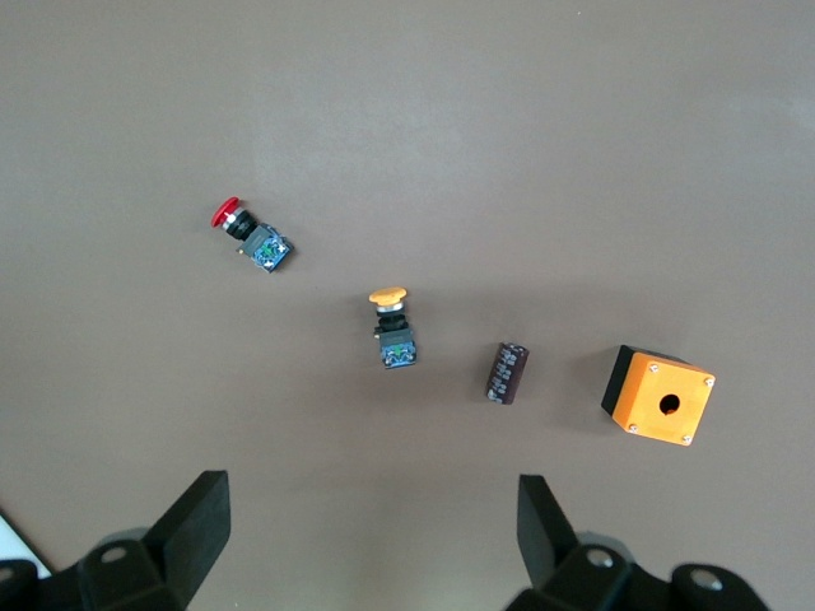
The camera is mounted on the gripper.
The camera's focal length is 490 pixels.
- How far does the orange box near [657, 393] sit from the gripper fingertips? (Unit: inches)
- 16.3 inches
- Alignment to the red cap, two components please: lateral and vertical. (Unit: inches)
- left: 6.3 inches; up: 4.9 inches
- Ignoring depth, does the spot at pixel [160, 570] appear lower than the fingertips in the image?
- yes
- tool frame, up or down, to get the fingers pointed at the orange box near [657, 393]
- down
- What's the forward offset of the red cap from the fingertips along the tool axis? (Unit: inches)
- 13.3 inches
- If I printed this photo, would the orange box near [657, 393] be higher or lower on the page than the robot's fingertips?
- higher
